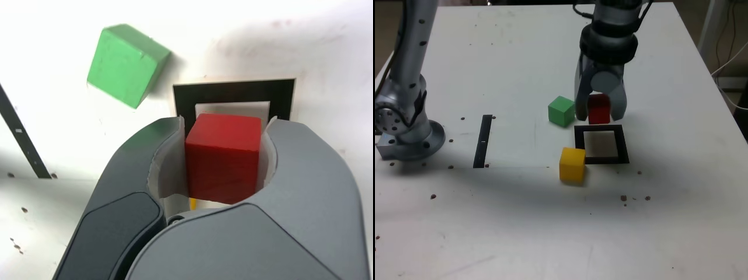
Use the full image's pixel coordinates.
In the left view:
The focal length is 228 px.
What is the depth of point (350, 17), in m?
0.149
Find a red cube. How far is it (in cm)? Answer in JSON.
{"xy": [223, 157], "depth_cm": 11.6}
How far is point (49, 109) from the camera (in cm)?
22.6
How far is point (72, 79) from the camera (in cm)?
20.5
